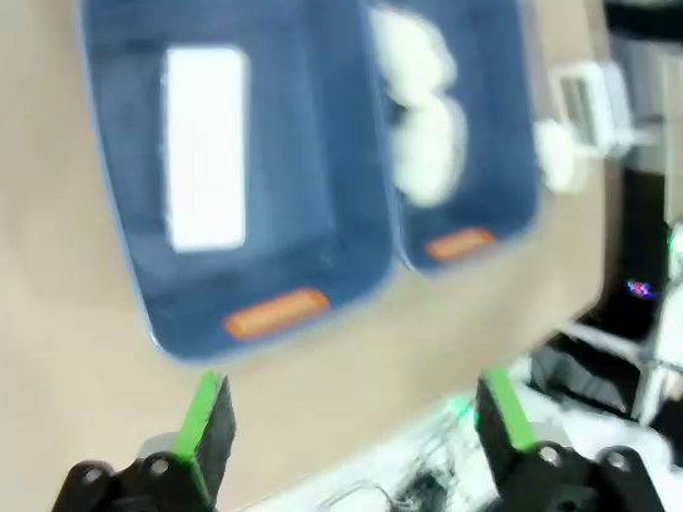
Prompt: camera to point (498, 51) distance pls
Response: 428 millimetres

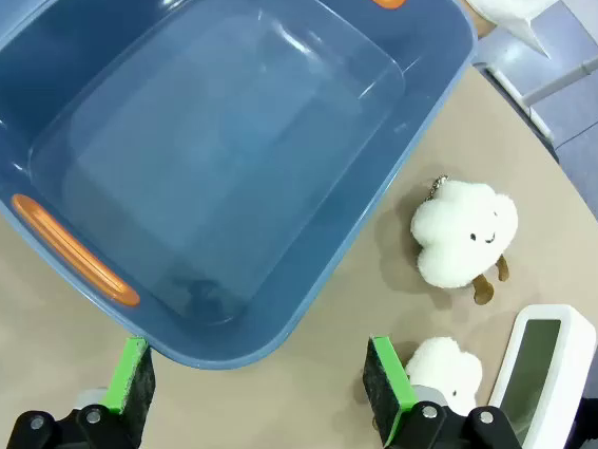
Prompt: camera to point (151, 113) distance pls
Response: 244 millimetres

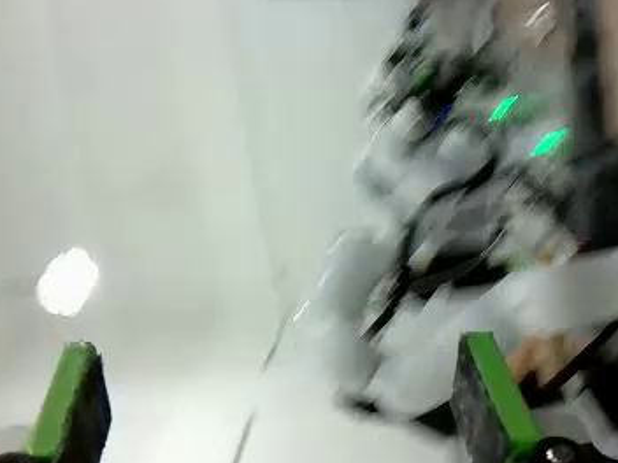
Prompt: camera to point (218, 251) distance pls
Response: 5473 millimetres

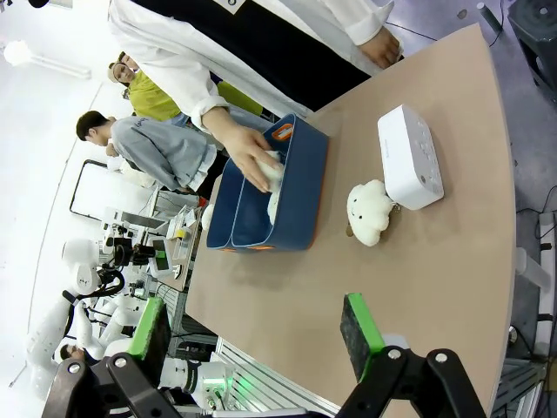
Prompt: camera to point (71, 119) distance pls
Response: 4437 millimetres

